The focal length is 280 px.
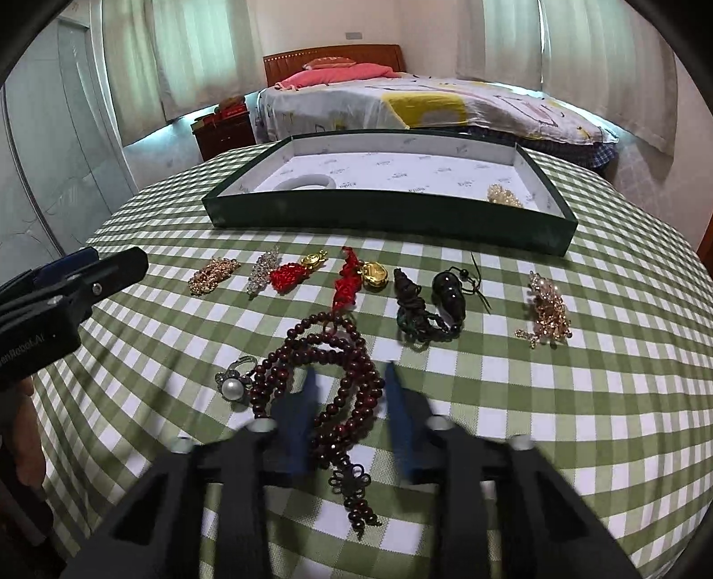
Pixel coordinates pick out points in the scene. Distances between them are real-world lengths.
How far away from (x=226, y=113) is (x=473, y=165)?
82.58 inches

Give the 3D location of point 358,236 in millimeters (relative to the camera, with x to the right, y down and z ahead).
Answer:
(1, -41, 209)

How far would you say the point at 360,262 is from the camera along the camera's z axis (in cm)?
17.4

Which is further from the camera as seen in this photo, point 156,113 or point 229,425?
point 156,113

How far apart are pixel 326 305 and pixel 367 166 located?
0.735 ft

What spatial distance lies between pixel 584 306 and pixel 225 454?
0.212 m

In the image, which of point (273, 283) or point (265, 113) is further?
point (265, 113)

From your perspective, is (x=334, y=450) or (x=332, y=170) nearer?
(x=334, y=450)

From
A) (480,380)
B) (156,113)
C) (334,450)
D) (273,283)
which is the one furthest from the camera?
(156,113)

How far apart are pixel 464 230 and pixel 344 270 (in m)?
0.094

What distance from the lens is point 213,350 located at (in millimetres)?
145

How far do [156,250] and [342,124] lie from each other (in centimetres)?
61.2

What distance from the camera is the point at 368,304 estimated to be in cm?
15.9

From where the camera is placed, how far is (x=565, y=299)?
14.5 cm

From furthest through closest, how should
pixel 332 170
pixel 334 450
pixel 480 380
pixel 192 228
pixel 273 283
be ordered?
pixel 332 170 → pixel 192 228 → pixel 273 283 → pixel 480 380 → pixel 334 450

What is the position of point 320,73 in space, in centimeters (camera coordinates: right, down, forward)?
(-25.5, -163.4, 158.3)

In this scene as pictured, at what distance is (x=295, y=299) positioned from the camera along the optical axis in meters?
0.167

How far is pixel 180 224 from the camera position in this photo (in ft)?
0.908

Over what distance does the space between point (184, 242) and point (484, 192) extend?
1.023ft

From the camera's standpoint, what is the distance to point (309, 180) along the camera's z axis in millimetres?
285

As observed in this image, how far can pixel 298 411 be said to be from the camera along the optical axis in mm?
86

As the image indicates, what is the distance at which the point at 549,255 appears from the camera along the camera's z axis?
0.176 meters

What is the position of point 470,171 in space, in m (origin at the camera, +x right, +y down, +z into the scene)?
(0.136, -0.143, 0.288)
